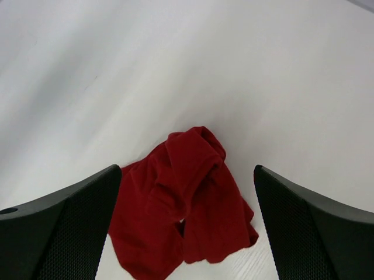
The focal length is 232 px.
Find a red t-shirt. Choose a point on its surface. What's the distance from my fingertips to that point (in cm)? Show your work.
Where the fingertips would meet: at (187, 164), depth ~ 14.9 cm
Red t-shirt: at (184, 204), depth ~ 29.0 cm
Ahead = object depth - fingertip depth = 29.0 - 14.9 = 14.1 cm
Right of the fingertips ~ -0.5 cm
Down from the fingertips ~ 6.7 cm
Total distance = sqrt(ahead**2 + right**2 + down**2) = sqrt(14.1**2 + (-0.5)**2 + 6.7**2) = 15.6 cm
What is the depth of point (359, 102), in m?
0.379
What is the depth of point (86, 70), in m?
0.452
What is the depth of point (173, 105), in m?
0.417
